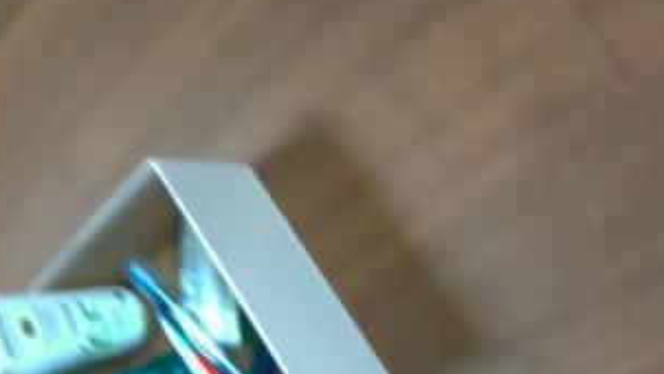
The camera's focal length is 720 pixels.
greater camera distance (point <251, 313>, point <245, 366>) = Point <245, 366>
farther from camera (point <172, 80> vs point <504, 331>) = Point <172, 80>
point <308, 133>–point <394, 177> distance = 0.068 m
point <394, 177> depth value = 0.453 m
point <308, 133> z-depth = 0.482 m
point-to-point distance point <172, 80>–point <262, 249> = 0.174 m
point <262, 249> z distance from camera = 0.435 m
